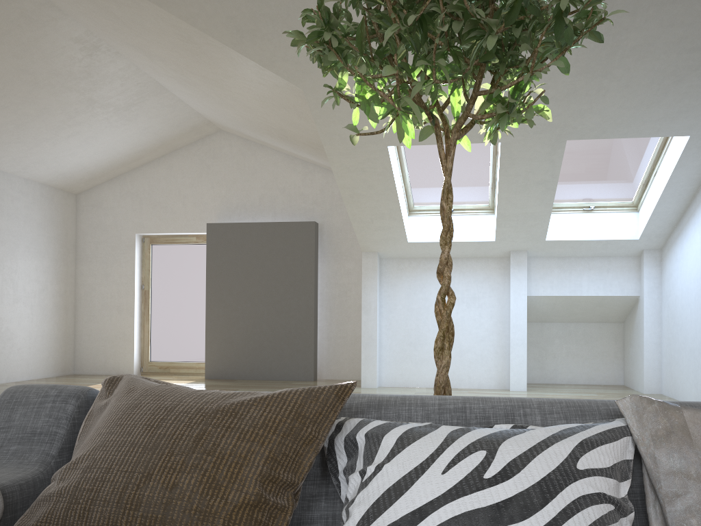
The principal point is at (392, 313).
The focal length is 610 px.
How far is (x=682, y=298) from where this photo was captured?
6.50 m

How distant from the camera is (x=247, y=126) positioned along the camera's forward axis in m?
7.89

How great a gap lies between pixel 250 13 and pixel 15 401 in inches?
153

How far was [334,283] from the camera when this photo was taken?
8801 mm

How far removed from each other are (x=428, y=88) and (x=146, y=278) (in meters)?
8.86

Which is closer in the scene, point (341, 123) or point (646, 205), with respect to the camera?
point (341, 123)

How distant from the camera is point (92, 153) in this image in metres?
8.34

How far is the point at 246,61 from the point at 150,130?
4046mm

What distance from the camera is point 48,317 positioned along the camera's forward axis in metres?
8.77

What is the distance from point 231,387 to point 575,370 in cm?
458

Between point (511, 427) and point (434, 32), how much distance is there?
0.96 metres

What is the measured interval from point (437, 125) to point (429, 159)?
5.00m

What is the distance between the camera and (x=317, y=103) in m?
5.23

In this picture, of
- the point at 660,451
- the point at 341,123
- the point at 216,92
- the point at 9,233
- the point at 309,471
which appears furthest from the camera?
the point at 9,233

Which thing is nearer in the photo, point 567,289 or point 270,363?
point 567,289

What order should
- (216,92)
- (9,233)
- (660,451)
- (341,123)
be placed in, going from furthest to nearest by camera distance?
(9,233), (216,92), (341,123), (660,451)

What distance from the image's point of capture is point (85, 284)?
9.34 metres

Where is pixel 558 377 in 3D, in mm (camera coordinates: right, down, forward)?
(2274, 882, 8339)

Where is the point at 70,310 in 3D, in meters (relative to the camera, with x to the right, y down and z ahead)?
(-4.90, -0.04, 9.26)

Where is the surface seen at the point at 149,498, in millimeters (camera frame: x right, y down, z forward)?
(-380, 289, 949)

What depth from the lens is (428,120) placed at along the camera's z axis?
150cm

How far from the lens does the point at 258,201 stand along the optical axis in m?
8.98

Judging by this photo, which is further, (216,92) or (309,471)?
(216,92)
